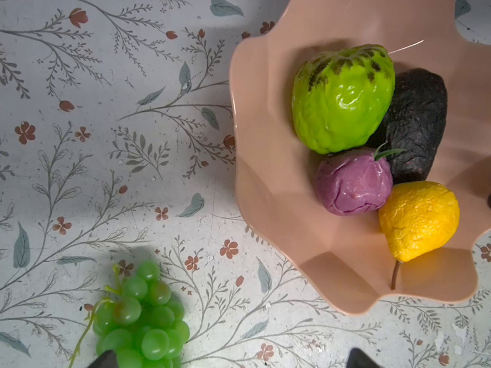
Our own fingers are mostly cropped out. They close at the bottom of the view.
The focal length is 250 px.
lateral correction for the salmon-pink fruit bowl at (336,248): Right.
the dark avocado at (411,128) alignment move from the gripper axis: Right by 14.3 cm, up by 5.8 cm.
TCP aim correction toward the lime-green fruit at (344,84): Right by 7.6 cm, up by 8.7 cm.
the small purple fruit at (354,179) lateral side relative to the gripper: Right.
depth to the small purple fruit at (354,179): 19.2 cm.
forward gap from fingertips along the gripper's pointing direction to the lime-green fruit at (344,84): 12.6 cm.
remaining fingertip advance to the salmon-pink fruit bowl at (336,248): 12.3 cm.
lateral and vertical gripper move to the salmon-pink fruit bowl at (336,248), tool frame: Right by 9.3 cm, down by 3.3 cm.
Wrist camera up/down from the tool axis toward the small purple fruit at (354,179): Up.
